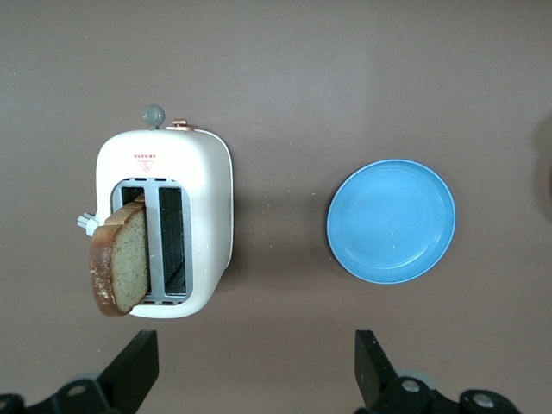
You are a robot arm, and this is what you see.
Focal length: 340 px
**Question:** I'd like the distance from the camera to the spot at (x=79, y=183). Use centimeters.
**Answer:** 52.7

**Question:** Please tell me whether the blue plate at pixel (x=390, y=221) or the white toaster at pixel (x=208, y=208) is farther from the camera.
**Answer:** blue plate

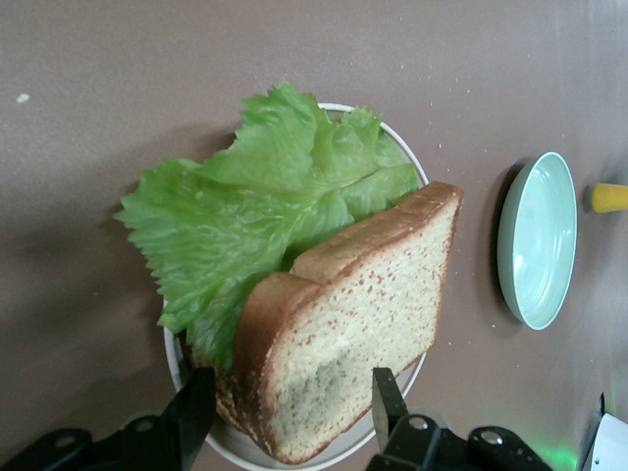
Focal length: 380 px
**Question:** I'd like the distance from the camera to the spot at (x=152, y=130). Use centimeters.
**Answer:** 16.6

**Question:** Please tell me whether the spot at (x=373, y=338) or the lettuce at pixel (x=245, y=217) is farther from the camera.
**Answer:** spot at (x=373, y=338)

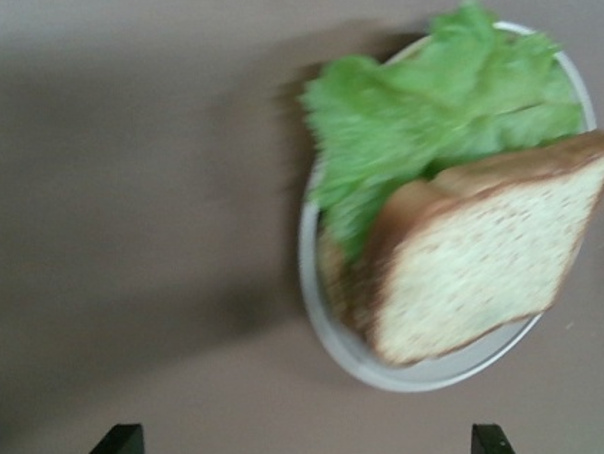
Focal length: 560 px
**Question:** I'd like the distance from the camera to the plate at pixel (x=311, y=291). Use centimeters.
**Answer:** 25.9

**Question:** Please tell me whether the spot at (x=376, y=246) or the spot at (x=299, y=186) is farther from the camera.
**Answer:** spot at (x=299, y=186)

